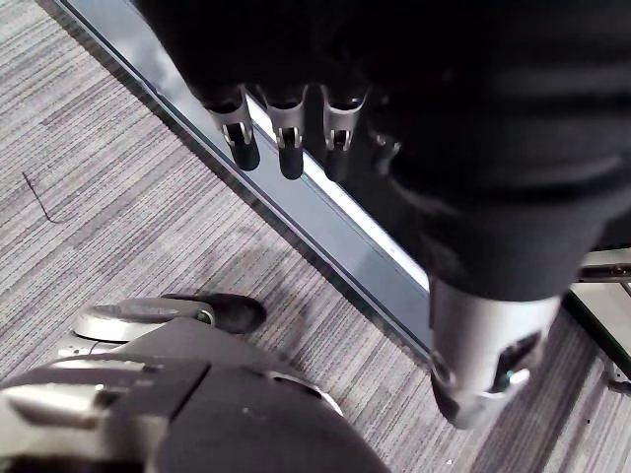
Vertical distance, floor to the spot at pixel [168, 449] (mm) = 454
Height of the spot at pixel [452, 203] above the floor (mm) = 517
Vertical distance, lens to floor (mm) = 571
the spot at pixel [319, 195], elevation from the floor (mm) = 138
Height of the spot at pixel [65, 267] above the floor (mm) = 0
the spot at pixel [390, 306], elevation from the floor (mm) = 134
